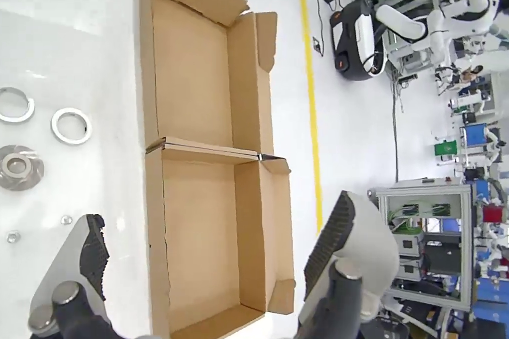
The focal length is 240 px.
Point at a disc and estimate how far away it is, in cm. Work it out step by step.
Pixel: (18, 168)
Edge pixels: (16, 145), (16, 191)
Apparent size = 191 − 145 = 46 px
Physical size ≈ 5.7 cm
Depth = focal length × physical size ÷ apparent size = 240 × 5.7 ÷ 46 = 29.7 cm
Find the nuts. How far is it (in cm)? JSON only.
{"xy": [13, 236], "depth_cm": 28.9}
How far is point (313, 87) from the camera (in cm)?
211.2
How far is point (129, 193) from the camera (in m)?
0.381
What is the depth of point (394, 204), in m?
2.698
